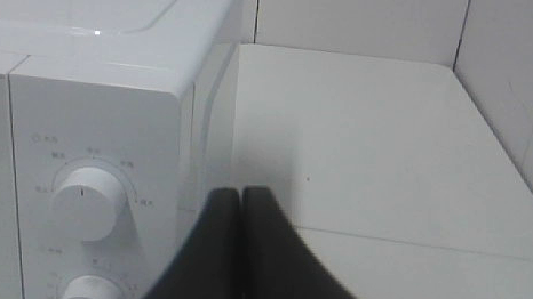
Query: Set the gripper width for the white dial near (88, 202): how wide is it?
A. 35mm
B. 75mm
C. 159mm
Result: A.
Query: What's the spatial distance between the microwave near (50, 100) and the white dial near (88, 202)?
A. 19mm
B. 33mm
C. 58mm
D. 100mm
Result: C.
